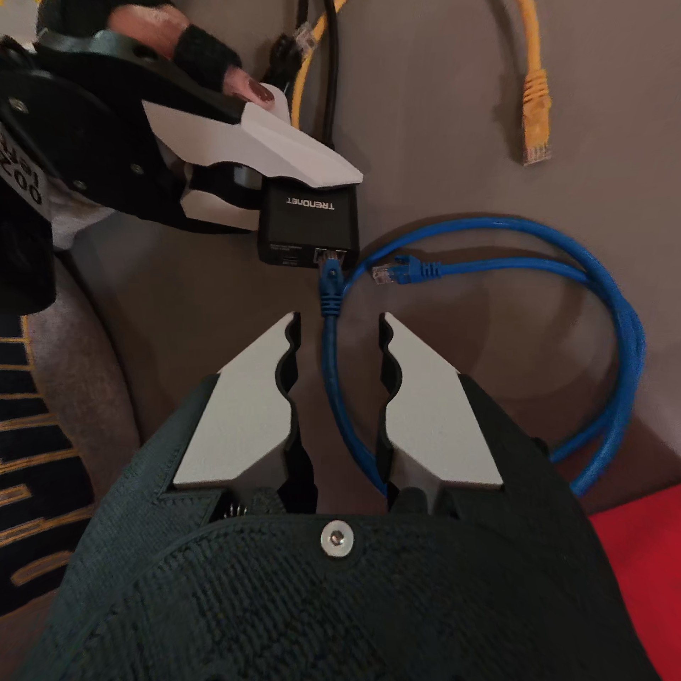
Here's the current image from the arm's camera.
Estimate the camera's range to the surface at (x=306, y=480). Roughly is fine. 22 cm
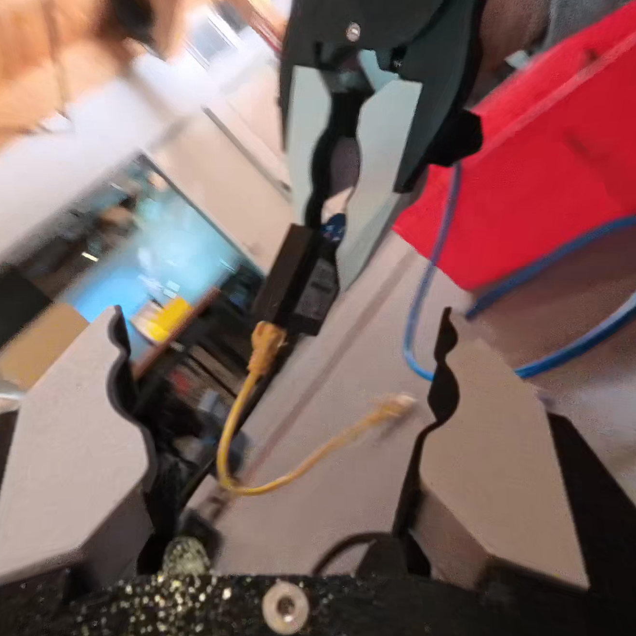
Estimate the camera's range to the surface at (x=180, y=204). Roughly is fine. 411 cm
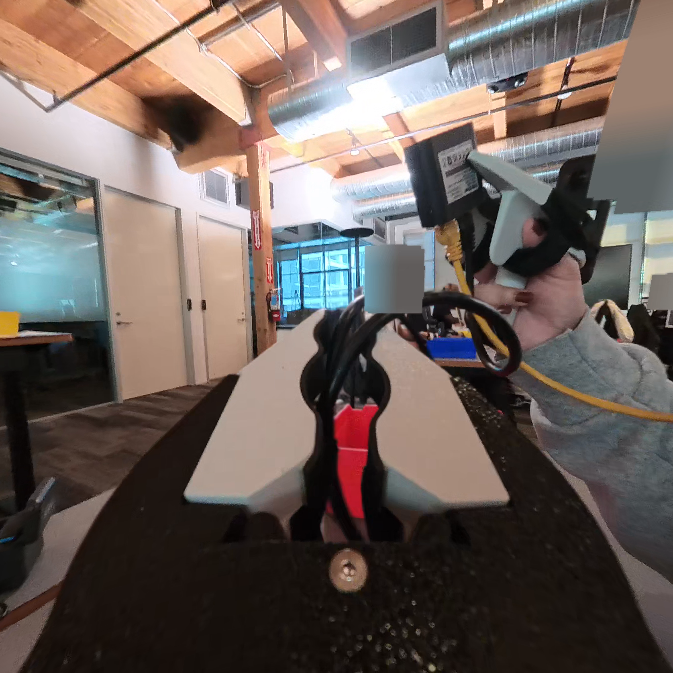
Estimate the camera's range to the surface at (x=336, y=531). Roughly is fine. 41 cm
